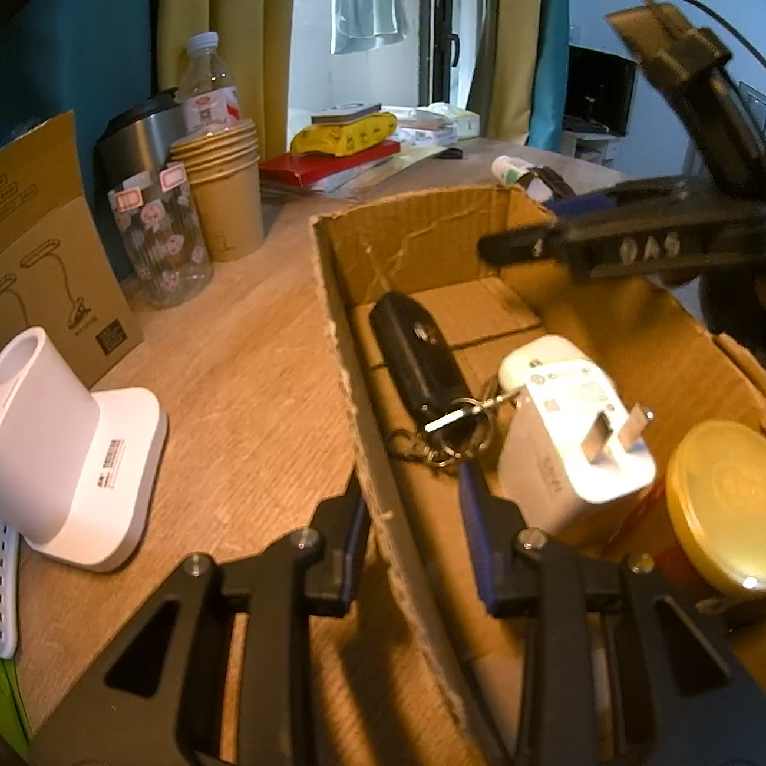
How wide should I open the fingers to get around the black car key?
2.8 centimetres
In terms of distance to the camera, which is greater: the cardboard box near 414,243 or the black car key?
the cardboard box
If you stretched a string from the black car key near 427,376 straight to the cardboard box near 414,243, how long would it be?
10.0 centimetres
